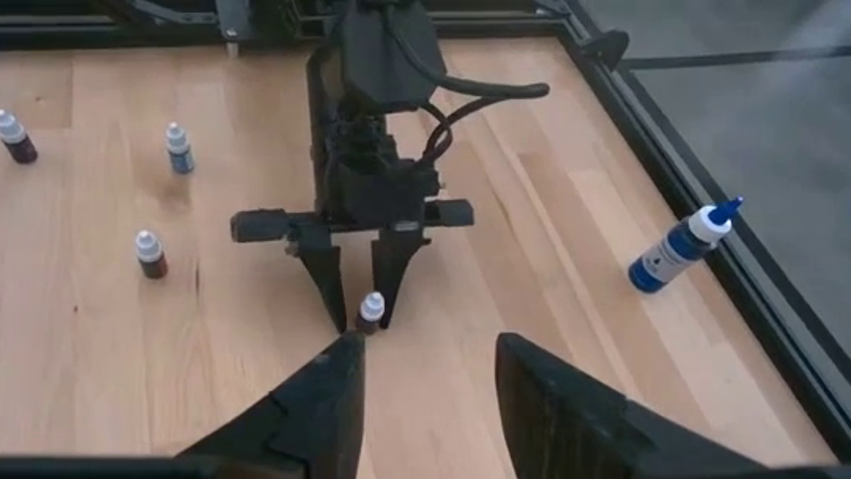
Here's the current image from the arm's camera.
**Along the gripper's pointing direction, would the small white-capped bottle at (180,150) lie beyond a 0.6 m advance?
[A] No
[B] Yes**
A

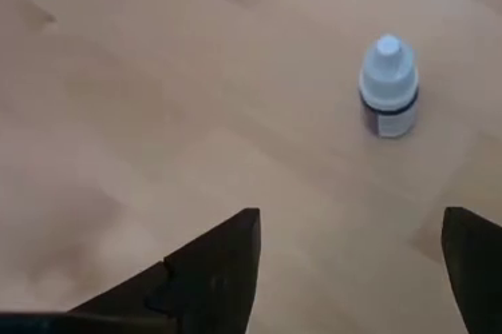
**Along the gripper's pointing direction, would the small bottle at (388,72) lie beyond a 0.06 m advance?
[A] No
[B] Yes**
A

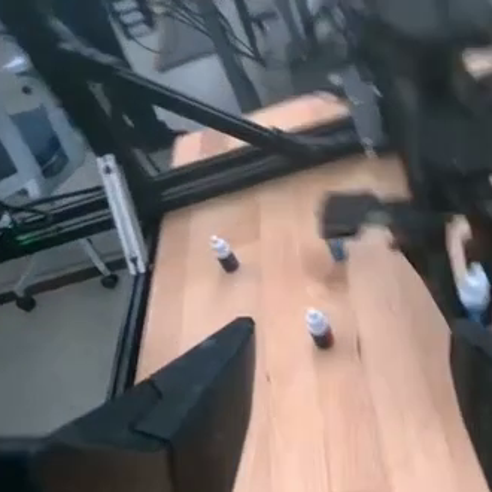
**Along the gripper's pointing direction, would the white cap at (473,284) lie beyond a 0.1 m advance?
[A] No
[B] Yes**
B

